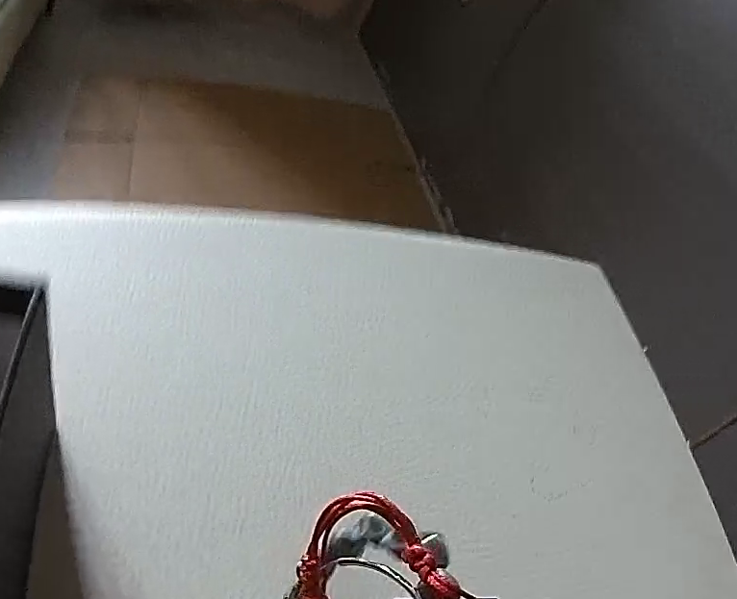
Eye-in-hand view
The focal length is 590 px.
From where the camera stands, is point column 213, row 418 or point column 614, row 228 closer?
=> point column 213, row 418
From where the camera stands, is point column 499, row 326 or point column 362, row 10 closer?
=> point column 499, row 326
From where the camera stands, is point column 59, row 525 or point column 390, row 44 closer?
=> point column 59, row 525
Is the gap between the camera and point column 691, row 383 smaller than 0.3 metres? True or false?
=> false
